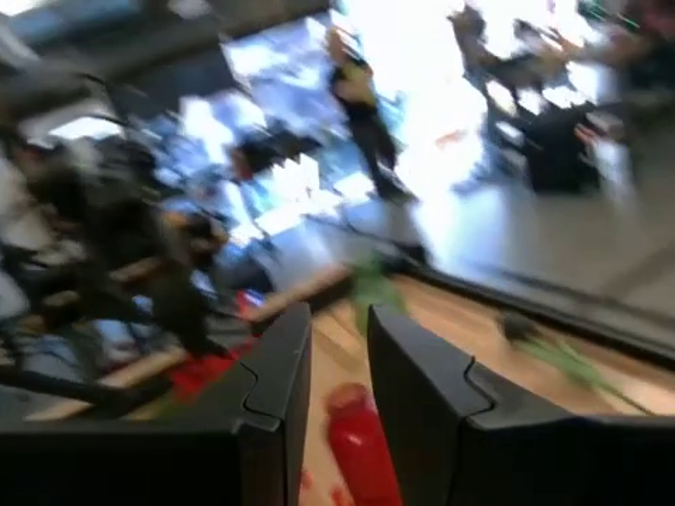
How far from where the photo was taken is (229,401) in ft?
0.201

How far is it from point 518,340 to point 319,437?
21.9 cm

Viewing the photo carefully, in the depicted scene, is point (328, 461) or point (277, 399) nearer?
point (277, 399)

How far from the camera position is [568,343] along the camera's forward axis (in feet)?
1.462

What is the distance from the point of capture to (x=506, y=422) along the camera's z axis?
0.192 feet

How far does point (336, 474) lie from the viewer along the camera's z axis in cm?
38.1

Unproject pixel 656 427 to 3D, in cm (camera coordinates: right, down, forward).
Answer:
(2.5, 1.4, 3.7)

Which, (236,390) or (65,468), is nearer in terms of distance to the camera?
(65,468)

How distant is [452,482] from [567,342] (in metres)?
0.433

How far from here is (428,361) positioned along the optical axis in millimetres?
77

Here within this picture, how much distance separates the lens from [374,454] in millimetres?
321

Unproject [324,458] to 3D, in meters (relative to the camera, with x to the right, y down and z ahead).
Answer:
(-0.012, 0.179, 0.399)

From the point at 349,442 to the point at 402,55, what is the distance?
3.462 meters

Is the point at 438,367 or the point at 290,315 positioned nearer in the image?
the point at 438,367

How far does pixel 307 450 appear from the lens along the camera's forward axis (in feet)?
1.352

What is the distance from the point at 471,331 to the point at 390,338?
1.452 feet

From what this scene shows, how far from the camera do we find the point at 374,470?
32.2cm

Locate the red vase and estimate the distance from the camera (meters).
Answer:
(363,439), 0.317 meters
